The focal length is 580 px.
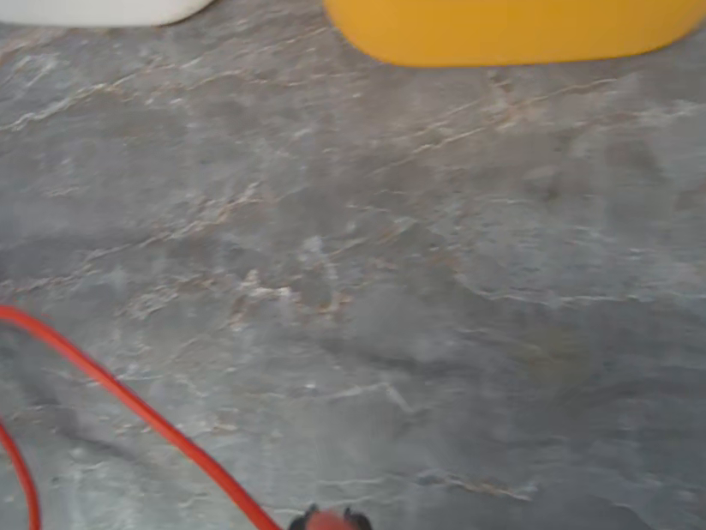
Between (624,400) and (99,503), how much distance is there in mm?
175

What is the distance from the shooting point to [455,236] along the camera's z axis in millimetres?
201

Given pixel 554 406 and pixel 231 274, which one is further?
pixel 231 274

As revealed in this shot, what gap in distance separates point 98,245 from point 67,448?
7.0 cm

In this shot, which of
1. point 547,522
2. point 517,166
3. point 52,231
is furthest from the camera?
point 52,231

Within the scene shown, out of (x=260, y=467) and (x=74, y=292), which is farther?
(x=74, y=292)

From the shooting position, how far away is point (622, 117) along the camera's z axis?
0.660ft

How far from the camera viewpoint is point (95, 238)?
8.75 inches

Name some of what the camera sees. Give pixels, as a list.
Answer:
- red cable (159,425)

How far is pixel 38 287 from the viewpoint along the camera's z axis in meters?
0.22

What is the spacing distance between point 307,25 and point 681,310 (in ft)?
0.54

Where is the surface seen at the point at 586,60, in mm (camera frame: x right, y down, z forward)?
(80, -66, 198)

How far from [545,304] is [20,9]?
8.94 inches

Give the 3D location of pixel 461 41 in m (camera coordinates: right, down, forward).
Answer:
(0.035, -0.068, 0.183)

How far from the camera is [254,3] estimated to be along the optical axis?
0.23 m

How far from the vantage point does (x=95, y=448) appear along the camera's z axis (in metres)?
0.20

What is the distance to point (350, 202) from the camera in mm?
210

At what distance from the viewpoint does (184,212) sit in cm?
21.9
